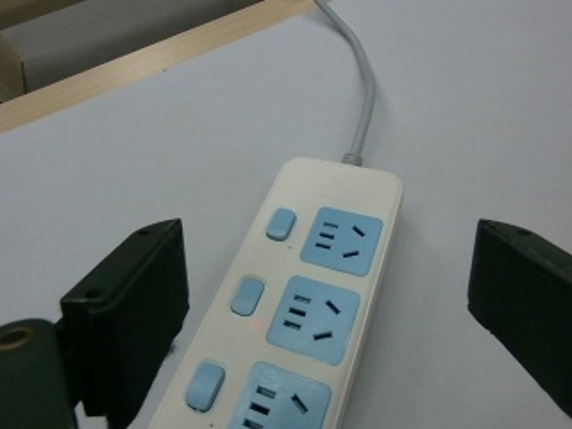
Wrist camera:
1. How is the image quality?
Slightly soft and grainy, with dim, even lighting.
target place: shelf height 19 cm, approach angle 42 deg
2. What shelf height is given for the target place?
19 cm
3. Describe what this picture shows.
A white power strip with light blue sockets and switches lies on a pale surface between the dark jaws of a gripper, with a grey cable running from its far end.
4. How far does the spot at pixel (320, 304) lie from the point of view of this shot?
175 mm
5. Report the depth value at the power strip at (313, 295).
178 mm
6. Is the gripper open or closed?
The gripper is open, with a wide gap between its two dark jaws.
